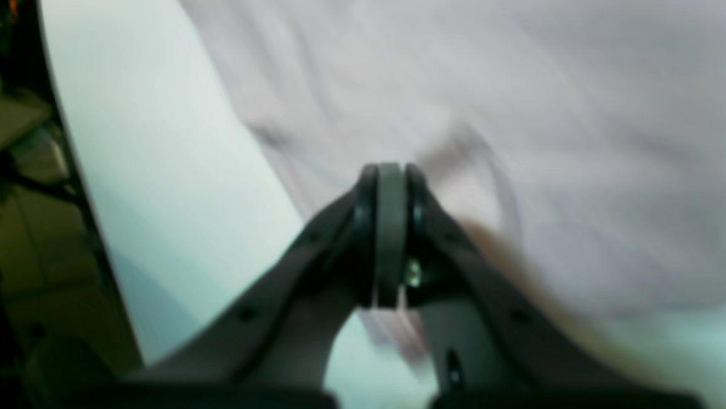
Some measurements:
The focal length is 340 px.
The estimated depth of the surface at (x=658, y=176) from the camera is 14cm.
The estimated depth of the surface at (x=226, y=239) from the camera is 27cm.
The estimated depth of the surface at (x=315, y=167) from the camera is 22cm.
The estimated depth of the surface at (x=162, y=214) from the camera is 30cm.
